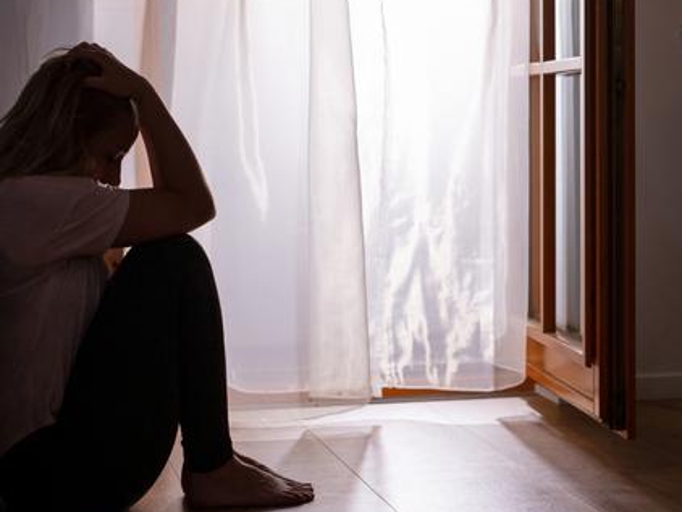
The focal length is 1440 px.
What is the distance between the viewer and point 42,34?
320 centimetres

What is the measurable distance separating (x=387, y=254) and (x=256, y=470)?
0.98 metres

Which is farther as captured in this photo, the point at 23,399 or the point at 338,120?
the point at 338,120

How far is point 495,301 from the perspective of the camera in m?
3.42

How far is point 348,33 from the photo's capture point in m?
3.23

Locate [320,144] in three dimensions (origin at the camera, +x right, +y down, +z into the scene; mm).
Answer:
(-45, -251, 3240)

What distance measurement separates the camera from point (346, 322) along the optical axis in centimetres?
327

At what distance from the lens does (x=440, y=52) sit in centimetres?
338

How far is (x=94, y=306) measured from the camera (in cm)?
239

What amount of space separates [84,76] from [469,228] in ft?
4.20

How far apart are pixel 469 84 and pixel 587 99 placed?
406mm

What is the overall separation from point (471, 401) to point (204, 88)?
1.02m

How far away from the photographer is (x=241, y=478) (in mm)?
2499

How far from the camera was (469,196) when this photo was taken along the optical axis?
3409mm

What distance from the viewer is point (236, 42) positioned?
129 inches

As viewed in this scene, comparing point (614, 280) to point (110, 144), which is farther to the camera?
point (614, 280)

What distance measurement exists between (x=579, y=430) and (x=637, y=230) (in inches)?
26.2

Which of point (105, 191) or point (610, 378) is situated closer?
point (105, 191)

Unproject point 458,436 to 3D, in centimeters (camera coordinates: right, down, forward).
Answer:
(25, 39, 312)

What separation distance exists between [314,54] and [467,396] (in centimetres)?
97

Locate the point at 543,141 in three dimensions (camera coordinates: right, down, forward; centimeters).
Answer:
(48, -27, 337)
